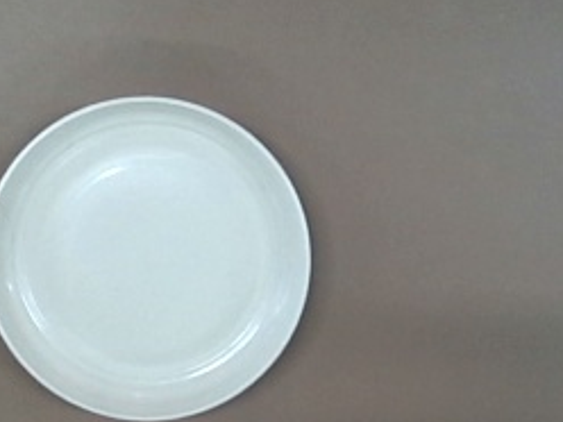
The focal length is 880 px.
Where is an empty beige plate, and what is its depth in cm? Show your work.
Position in the image: (148, 262)
Edge pixels: (146, 98), (146, 420)
Size in the image = 420 - 98 = 322 px
Real size ≈ 20.0 cm
Depth = focal length · real size / size in the image = 880 · 20.0 / 322 = 54.7 cm
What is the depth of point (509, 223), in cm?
55.8
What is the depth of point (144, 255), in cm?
55.2
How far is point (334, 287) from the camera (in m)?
0.562
